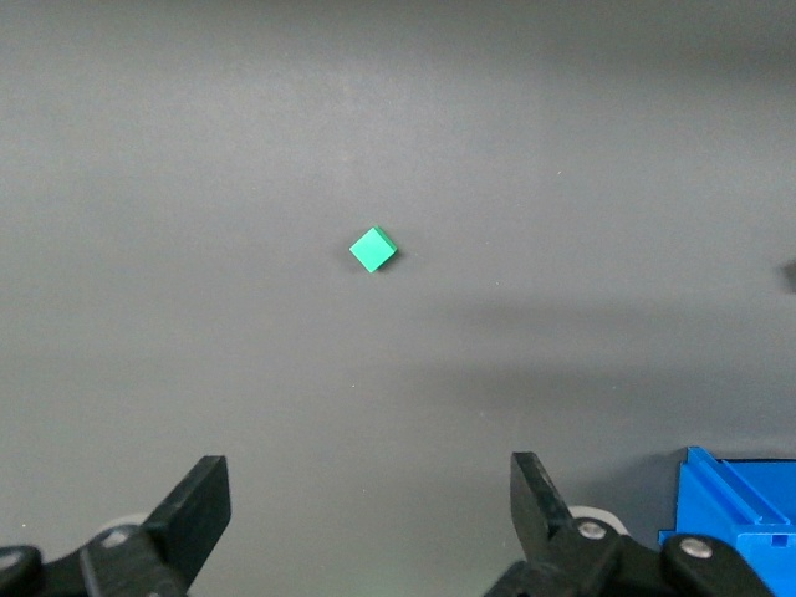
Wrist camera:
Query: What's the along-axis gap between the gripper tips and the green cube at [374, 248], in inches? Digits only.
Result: 14.2
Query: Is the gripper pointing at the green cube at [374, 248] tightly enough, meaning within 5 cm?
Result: no
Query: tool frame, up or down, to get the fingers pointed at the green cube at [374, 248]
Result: up
